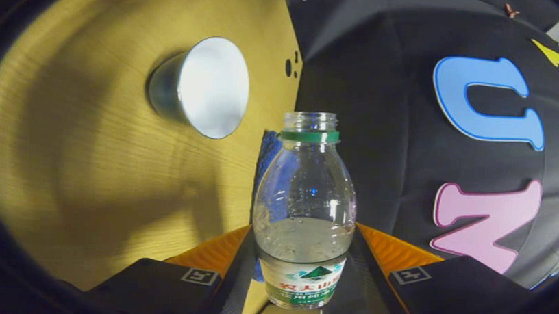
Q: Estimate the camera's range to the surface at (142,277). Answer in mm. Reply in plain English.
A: Estimated at 67 millimeters.
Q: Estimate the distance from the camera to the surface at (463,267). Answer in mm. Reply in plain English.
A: The depth is 61 millimeters.
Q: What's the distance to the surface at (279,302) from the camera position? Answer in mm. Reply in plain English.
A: Looks like 129 millimeters.
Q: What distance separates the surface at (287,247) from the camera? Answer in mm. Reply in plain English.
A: Looks like 113 millimeters.
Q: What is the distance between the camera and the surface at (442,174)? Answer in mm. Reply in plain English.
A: Close to 457 millimeters.
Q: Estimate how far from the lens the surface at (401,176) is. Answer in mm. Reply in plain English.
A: Approximately 517 millimeters.
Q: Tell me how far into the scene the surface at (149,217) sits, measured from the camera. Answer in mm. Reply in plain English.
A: Roughly 155 millimeters.
